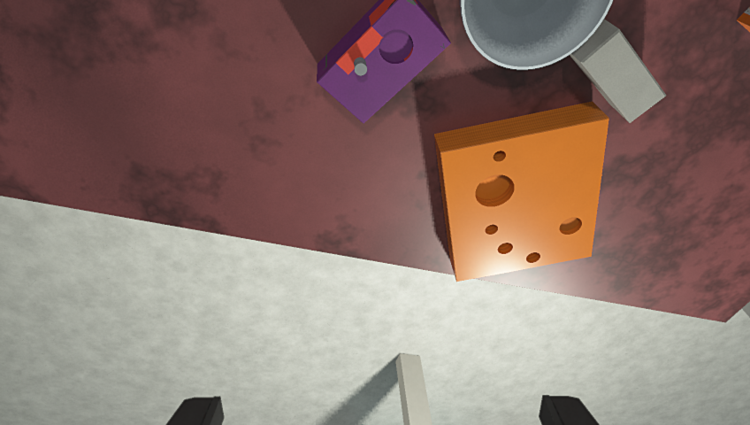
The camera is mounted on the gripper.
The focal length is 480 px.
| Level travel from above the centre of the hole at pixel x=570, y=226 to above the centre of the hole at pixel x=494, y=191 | 74mm |
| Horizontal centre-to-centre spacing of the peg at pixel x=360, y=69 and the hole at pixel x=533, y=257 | 214mm |
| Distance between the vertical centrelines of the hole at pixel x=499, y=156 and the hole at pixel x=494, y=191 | 29mm |
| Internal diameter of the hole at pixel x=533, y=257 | 12mm |
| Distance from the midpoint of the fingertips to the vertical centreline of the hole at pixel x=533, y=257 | 205mm |
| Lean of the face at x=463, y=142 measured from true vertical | 0° |
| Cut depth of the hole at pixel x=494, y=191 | 10mm |
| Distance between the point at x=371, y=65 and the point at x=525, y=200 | 154mm |
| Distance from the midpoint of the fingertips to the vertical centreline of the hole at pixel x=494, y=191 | 128mm |
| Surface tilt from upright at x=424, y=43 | 90° |
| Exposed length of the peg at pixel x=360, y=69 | 9mm |
